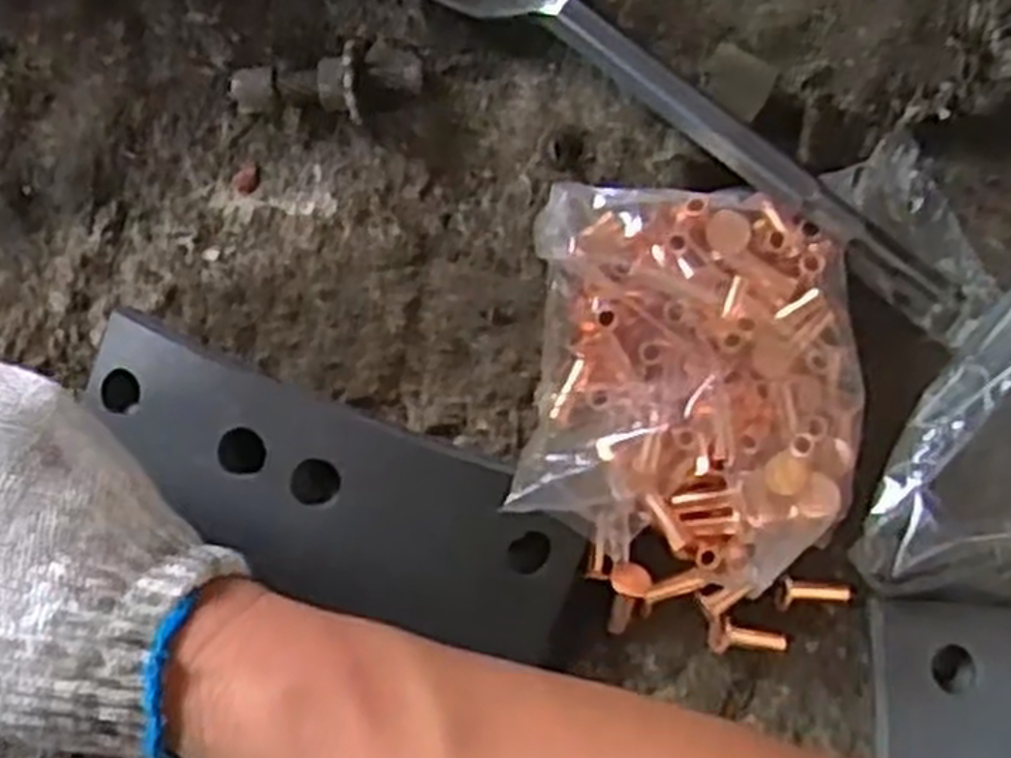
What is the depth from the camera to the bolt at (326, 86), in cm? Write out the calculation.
Edges: (237, 110), (422, 63)
Real span across the line of sight ≈ 6.7 cm
Span in pixels = sqrt((422 - 237)^2 + (110 - 63)^2) = 191 px
Focal length ≈ 1110 px
Distance from the camera = focal length * real span / span in pixels = 1110 * 6.7 / 191 = 38.9 cm
